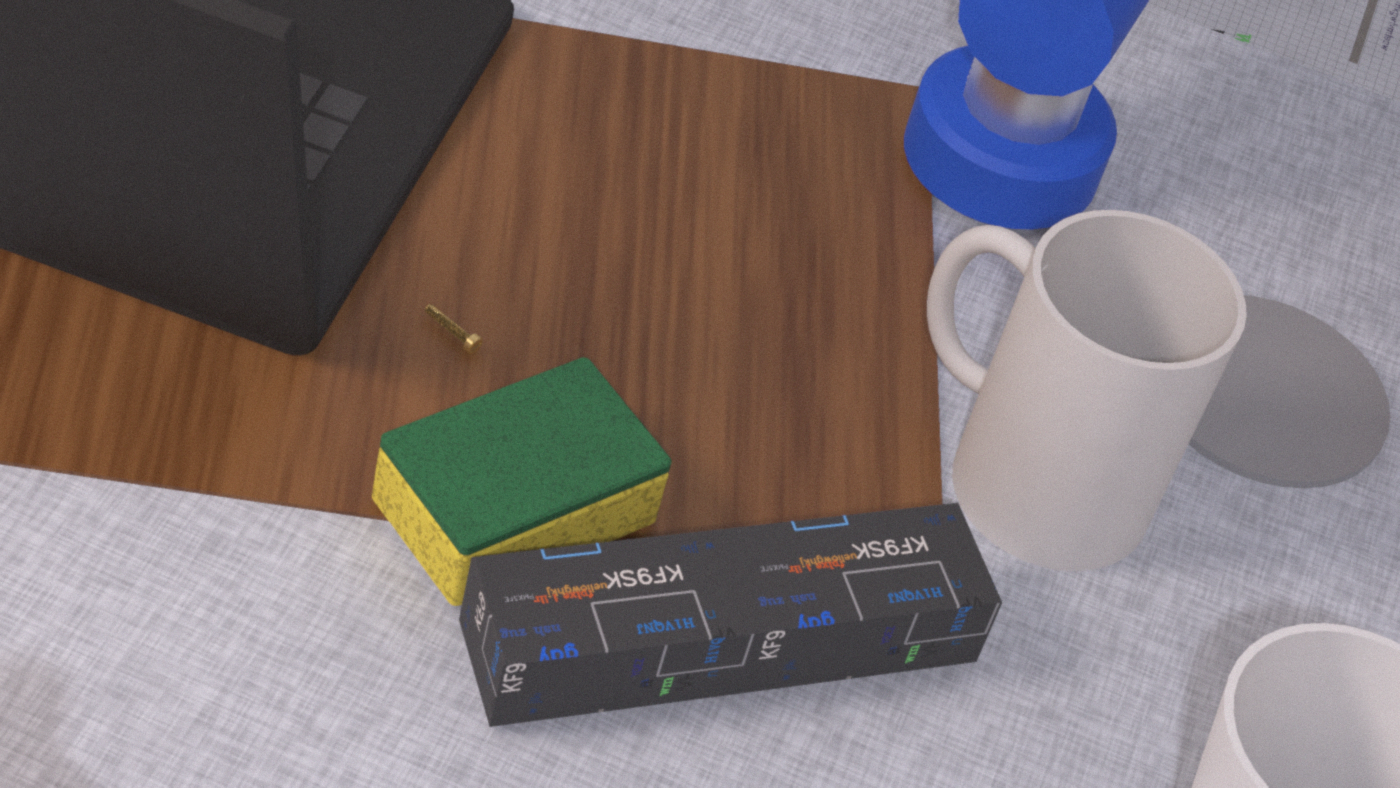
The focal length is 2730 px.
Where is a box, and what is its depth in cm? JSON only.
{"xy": [724, 612], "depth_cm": 91.1}
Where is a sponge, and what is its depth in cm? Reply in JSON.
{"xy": [519, 473], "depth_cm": 93.7}
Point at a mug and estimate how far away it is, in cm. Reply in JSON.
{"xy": [1078, 405], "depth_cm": 94.3}
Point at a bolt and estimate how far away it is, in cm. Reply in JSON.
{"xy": [458, 332], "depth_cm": 101.7}
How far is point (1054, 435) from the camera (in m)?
0.957
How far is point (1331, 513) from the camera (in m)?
1.049
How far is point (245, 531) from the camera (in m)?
0.945
